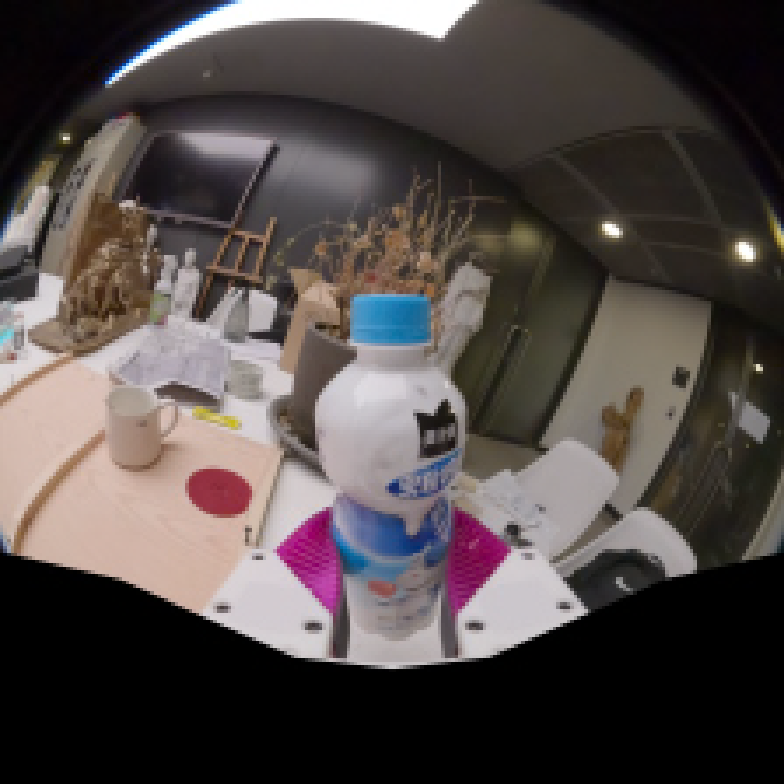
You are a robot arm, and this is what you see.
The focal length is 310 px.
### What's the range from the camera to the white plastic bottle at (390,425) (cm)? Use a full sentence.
Measured from the camera, the white plastic bottle at (390,425) is 8.4 cm away.

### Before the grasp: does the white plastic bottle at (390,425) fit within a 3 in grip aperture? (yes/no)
Yes

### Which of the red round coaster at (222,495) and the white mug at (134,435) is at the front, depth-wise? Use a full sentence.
Between the red round coaster at (222,495) and the white mug at (134,435), the lens is nearest to the white mug.

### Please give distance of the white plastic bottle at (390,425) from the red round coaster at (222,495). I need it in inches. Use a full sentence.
The direct distance between the white plastic bottle at (390,425) and the red round coaster at (222,495) works out to 13.4 in.

